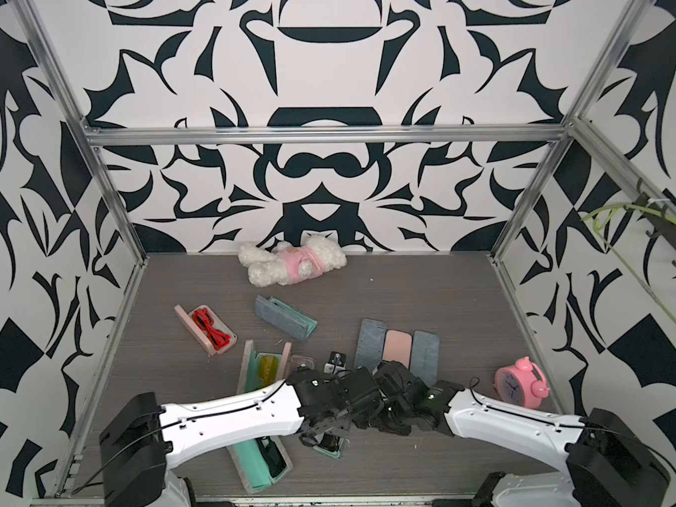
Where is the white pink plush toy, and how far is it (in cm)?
(287, 262), 107.9 cm
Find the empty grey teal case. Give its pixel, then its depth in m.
(277, 312), 0.991 m
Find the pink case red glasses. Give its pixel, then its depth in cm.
(216, 337), 100.7 cm
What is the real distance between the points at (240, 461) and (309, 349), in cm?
33.4
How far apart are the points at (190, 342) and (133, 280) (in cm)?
36.7
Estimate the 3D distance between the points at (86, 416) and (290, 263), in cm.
65.2
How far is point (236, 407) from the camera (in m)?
0.475
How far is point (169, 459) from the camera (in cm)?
40.9
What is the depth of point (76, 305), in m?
0.939
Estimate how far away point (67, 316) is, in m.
0.907
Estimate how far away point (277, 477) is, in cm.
79.0
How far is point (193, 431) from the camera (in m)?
0.439
